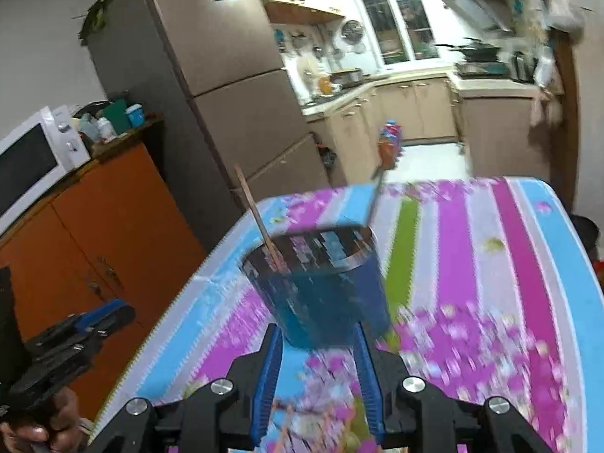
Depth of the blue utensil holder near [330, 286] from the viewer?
It's 27.9 cm away.

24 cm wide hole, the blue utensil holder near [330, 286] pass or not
Yes

